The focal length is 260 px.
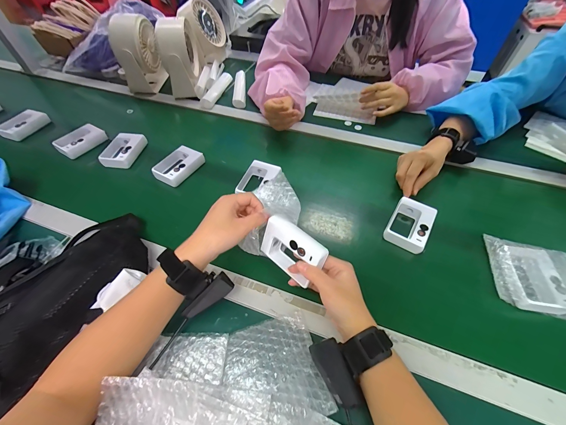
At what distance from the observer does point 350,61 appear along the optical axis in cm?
77.4

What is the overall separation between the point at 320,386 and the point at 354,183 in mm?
757

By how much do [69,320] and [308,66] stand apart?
84.5 cm

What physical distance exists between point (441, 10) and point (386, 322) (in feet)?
2.478

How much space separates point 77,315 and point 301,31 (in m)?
0.797

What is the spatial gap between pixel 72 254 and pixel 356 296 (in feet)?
1.276

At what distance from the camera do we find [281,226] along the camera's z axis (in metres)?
0.360

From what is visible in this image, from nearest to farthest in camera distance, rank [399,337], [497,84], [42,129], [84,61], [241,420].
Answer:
[241,420] → [399,337] → [497,84] → [42,129] → [84,61]

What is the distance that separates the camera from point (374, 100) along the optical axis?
0.620 metres

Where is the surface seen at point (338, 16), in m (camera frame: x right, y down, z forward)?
(0.150, -0.527, 0.688)

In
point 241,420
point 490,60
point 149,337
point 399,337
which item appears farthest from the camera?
point 490,60

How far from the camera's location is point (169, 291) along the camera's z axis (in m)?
0.325

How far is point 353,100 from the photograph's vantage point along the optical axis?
0.659 meters

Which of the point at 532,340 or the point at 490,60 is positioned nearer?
the point at 532,340

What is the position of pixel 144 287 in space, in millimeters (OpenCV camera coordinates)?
(-167, 91, 310)

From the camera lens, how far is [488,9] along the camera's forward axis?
5.195 feet

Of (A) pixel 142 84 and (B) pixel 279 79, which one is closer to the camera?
(B) pixel 279 79

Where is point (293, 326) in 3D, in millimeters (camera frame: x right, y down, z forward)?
(15, 157, 353)

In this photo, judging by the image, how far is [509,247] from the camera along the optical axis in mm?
407

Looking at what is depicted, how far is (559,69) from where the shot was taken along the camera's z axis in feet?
1.822

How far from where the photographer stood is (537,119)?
0.640m

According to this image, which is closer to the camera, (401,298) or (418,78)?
(401,298)

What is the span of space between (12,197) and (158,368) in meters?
0.453
